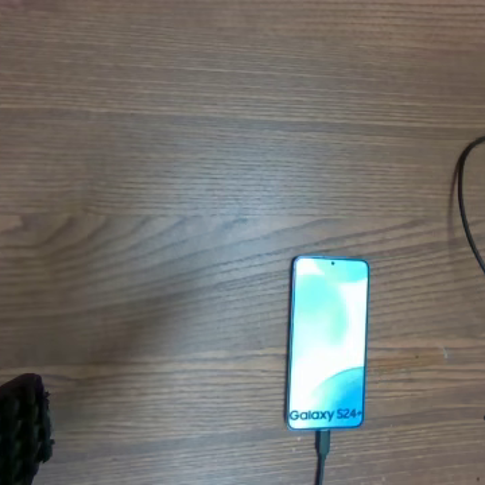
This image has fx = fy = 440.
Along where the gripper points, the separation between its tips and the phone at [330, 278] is 28.1 centimetres.
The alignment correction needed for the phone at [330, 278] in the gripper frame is 6.4 centimetres right and 13.6 centimetres down.
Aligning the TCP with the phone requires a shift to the right.
